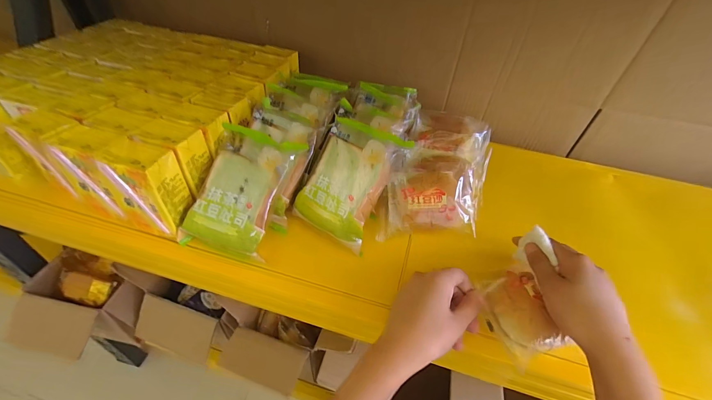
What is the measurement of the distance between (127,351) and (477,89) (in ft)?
3.725

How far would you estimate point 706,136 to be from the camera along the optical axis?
0.506 metres

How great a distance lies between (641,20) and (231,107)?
1.863 feet

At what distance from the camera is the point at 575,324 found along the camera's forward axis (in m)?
0.258

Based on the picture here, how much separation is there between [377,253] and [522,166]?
1.301 ft

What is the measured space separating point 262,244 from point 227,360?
0.235 meters

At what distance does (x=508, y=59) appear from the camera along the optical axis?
506mm

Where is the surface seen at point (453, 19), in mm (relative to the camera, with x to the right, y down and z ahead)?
(158, -293, 503)

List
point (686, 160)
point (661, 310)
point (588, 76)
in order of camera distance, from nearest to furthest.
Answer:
point (588, 76) < point (686, 160) < point (661, 310)

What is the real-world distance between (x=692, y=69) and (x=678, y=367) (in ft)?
1.749

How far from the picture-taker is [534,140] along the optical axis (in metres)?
0.597

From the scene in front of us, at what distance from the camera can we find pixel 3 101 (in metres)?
0.379

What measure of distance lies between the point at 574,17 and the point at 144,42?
681 millimetres

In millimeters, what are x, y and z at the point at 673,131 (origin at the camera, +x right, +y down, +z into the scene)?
(530, -114, 518)

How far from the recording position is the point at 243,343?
49.6 cm

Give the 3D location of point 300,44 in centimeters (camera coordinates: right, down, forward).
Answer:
(-11.6, -32.3, 64.7)

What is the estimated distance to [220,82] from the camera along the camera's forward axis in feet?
1.482

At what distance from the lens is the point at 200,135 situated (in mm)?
362

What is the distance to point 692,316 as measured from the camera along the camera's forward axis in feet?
1.879

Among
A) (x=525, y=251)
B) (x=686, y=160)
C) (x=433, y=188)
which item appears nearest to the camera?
(x=525, y=251)

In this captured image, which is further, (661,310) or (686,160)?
(661,310)

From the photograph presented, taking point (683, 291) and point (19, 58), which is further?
point (683, 291)

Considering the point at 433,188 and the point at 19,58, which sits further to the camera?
the point at 19,58
